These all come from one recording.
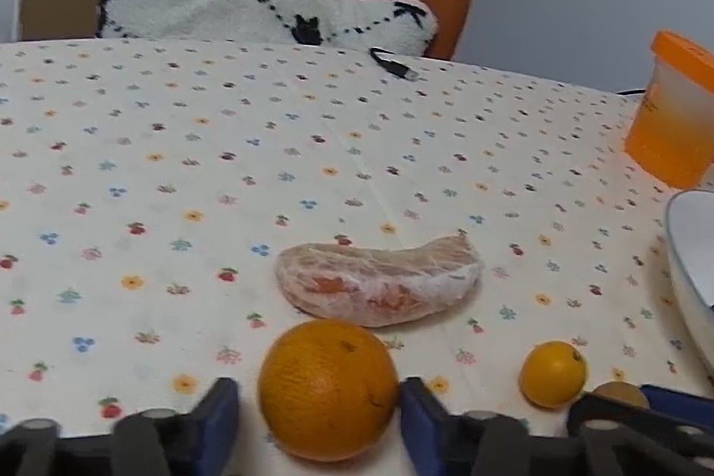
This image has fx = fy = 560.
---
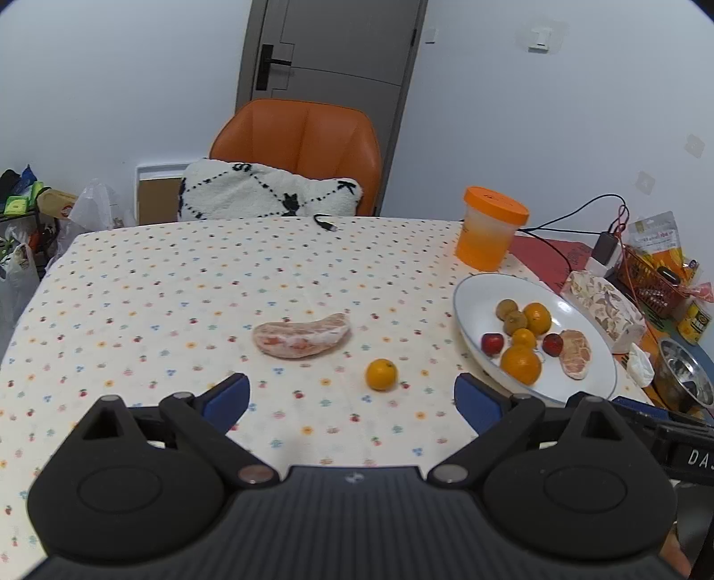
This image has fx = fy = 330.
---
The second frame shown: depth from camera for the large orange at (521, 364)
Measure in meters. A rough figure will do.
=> 0.26 meters
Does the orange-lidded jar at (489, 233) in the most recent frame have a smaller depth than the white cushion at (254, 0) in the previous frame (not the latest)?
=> yes
